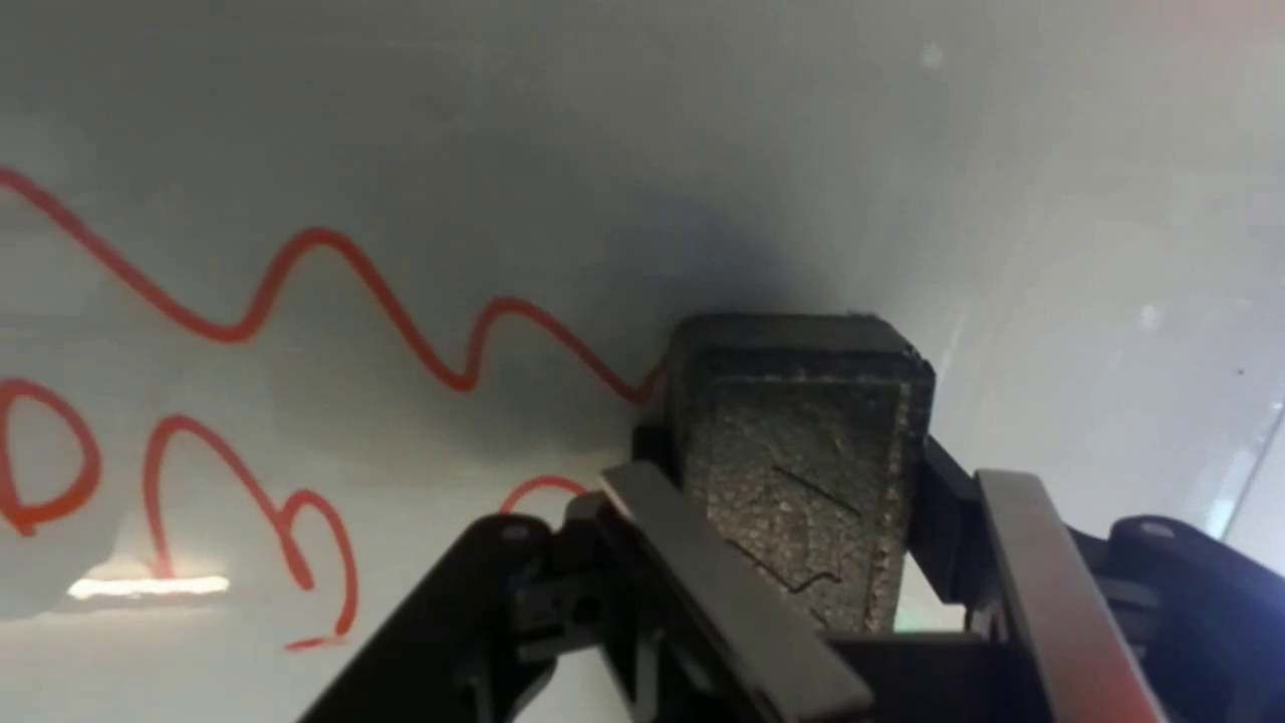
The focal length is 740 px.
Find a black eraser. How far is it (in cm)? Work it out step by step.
Pixel: (804, 422)
Edge pixels: (672, 451), (915, 480)
Size in the image = sqrt((915 - 672)**2 + (480 - 451)**2) = 245 px
Actual size ~ 4.7 cm
Depth = focal length * actual size / size in the image = 740 * 4.7 / 245 = 14.2 cm
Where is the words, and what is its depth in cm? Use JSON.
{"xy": [462, 382], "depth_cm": 14.5}
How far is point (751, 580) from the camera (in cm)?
9.4
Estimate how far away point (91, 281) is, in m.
0.115
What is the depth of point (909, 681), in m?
0.085
